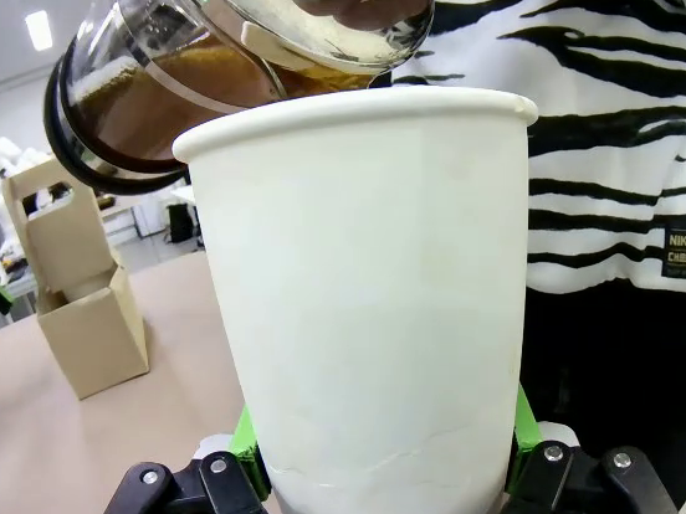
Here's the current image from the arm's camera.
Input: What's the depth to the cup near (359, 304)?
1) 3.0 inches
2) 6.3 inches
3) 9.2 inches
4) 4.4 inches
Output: 1) 3.0 inches
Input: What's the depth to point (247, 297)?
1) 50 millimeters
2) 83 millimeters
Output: 2) 83 millimeters
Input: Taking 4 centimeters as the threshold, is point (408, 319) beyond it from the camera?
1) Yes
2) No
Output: 1) Yes
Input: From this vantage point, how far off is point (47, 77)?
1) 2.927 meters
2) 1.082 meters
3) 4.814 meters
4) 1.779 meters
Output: 3) 4.814 meters
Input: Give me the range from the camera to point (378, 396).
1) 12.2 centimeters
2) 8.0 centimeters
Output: 2) 8.0 centimeters
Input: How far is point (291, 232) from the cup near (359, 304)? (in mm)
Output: 16 millimeters
